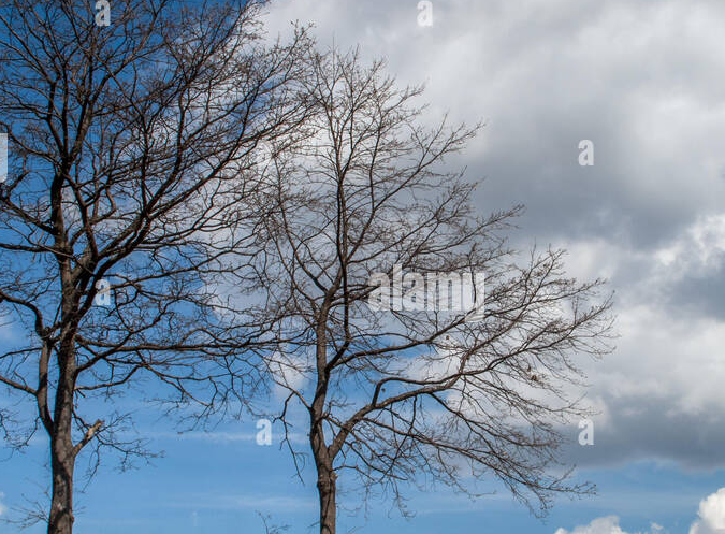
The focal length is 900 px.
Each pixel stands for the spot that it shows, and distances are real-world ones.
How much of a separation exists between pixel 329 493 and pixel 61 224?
23.6 ft

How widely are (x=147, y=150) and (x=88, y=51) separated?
214 centimetres

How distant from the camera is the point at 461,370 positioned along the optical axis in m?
18.4

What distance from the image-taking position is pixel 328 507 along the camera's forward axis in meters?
17.6

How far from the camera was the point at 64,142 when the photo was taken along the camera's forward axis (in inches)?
669

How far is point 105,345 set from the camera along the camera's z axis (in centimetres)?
1677

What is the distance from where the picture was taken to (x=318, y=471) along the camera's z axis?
58.7 feet

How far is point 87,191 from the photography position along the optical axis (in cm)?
1698

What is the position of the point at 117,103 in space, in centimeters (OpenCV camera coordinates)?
(-445, -295, 1718)

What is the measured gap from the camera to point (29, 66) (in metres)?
17.2

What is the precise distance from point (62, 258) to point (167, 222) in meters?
1.96

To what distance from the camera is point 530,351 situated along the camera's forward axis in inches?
725

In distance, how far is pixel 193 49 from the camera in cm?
1723

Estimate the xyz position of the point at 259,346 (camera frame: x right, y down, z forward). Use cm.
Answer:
(-194, 153, 1721)

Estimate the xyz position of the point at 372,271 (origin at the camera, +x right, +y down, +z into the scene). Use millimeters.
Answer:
(222, 110, 19126)

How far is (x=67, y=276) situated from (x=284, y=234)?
4749 millimetres
